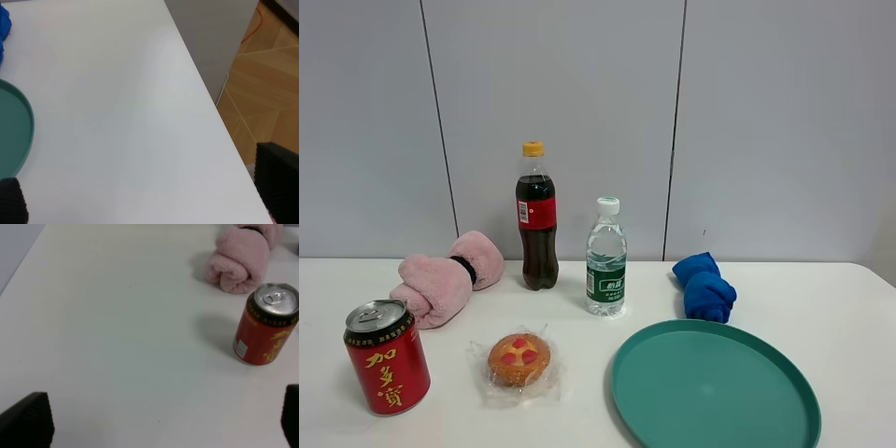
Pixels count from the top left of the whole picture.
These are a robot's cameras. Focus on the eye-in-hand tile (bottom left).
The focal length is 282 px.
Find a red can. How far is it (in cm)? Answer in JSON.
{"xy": [264, 331], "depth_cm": 35.4}
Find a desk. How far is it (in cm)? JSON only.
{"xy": [117, 341], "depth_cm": 45.1}
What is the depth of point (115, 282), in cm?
53.7
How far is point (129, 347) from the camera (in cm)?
44.3
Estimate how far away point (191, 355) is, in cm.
43.2
